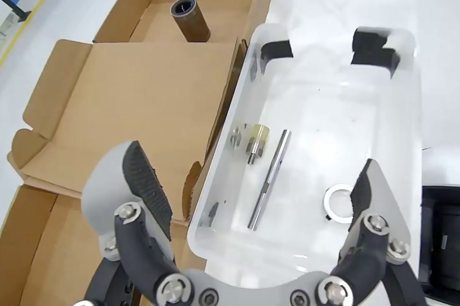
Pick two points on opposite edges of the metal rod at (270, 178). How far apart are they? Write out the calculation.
Real size ≈ 15.3 cm
Edges: (251, 230), (288, 130)
Apparent size = √((288 - 251)² + (230 - 130)²) = 107 px
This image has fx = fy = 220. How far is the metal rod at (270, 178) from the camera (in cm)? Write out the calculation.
Distance = focal length · real size / apparent size = 220 · 15.3 / 107 = 31.5 cm
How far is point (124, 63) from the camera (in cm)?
37.5
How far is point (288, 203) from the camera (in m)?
0.296
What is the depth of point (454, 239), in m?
0.561
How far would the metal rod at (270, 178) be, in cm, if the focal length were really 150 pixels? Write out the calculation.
Distance = focal length · real size / apparent size = 150 · 15.3 / 107 = 21.4 cm
